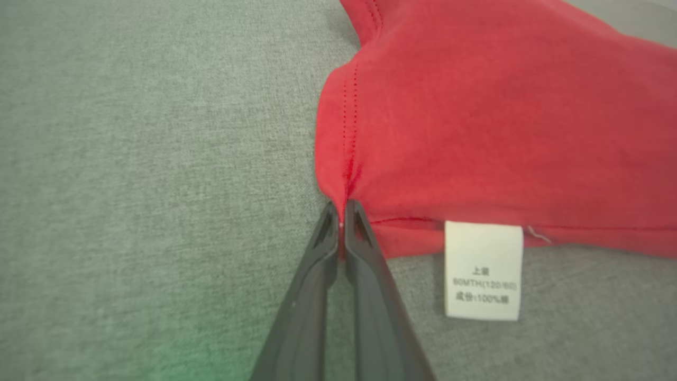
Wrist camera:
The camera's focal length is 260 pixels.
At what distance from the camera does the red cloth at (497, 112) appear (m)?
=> 0.106
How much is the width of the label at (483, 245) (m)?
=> 0.026
